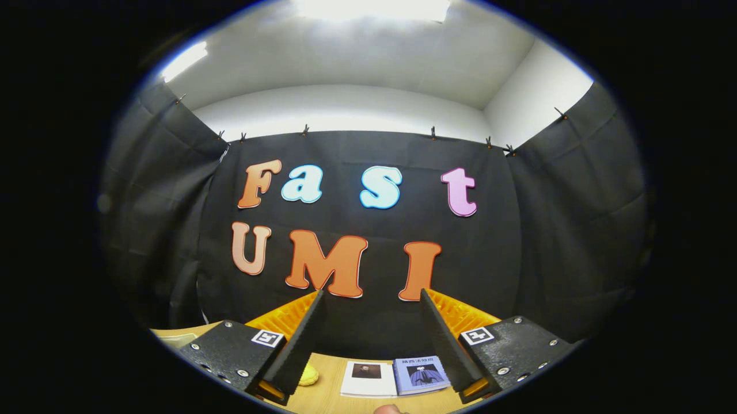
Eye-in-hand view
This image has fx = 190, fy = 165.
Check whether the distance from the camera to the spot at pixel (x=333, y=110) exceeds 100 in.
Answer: no
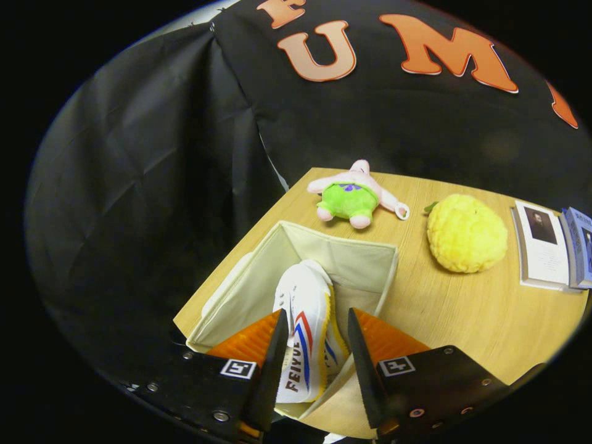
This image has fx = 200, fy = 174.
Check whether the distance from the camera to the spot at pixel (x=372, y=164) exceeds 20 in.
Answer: yes
